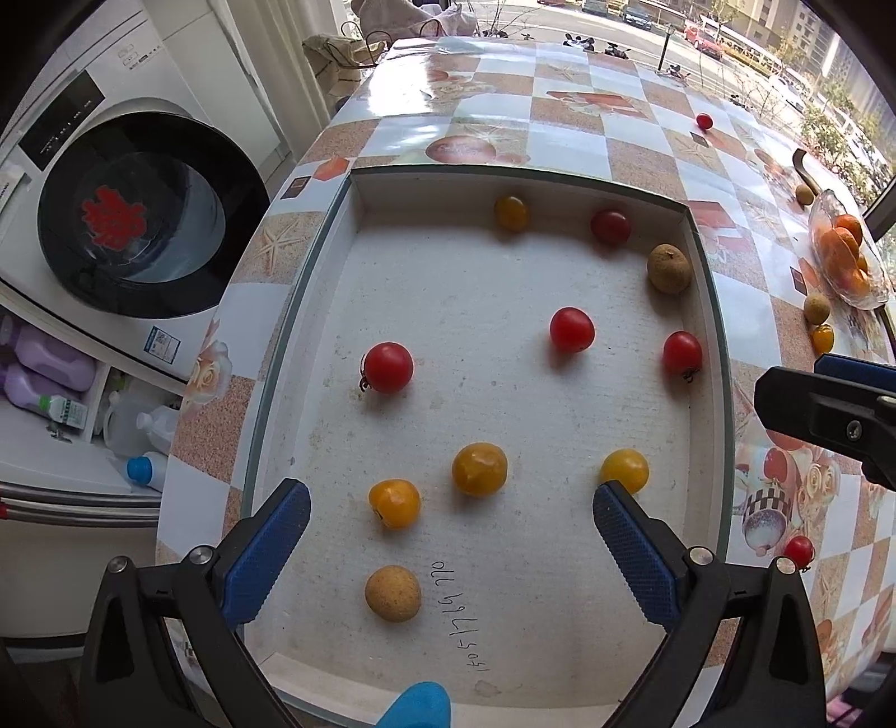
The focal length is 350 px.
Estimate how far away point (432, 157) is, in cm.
22.1
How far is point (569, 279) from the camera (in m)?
0.178
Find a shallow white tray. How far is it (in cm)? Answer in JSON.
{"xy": [707, 312], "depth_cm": 14.0}
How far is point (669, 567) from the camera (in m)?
0.060
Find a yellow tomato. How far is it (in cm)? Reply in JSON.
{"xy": [480, 469], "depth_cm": 13.4}
